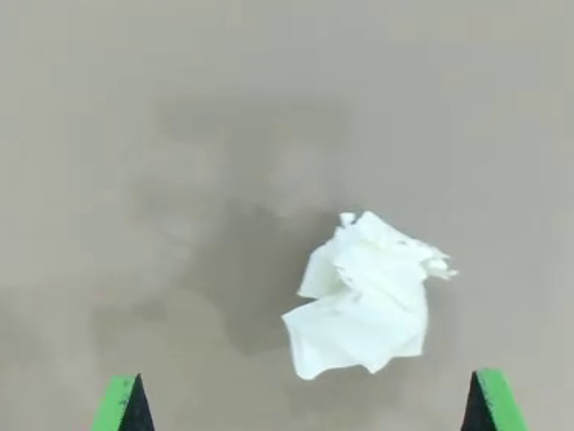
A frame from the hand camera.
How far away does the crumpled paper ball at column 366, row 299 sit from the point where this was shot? Maybe 7.8in.
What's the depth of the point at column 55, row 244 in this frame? Somewhere near 9.0in.
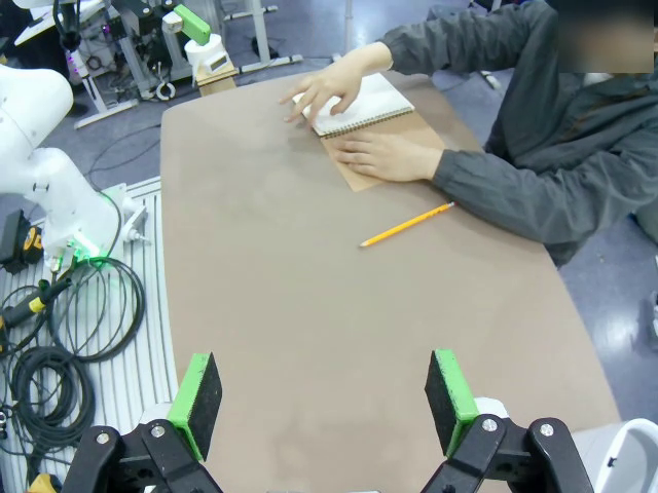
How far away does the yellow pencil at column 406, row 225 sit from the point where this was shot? Maybe 22.2in.
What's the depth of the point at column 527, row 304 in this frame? Somewhere near 19.7in.
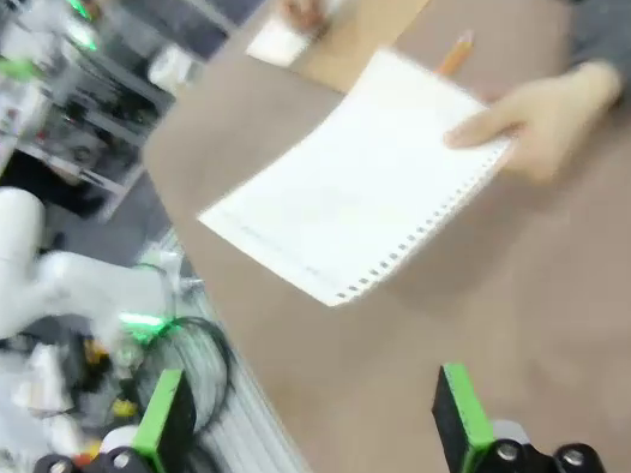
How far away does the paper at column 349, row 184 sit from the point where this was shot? Maybe 11.5in.
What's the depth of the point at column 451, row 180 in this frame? Somewhere near 11.0in.
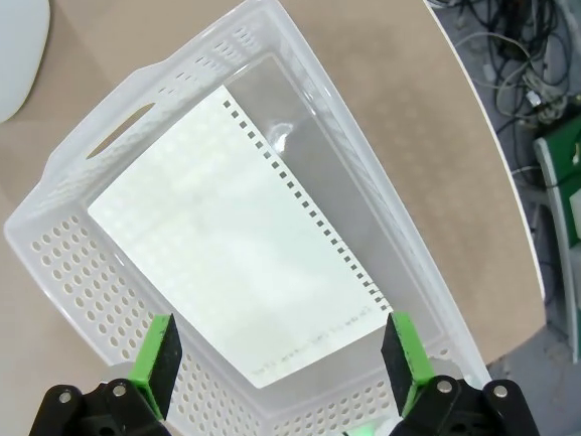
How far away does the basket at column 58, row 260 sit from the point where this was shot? Maybe 8.3in.
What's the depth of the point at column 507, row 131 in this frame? Somewhere near 38.1in.
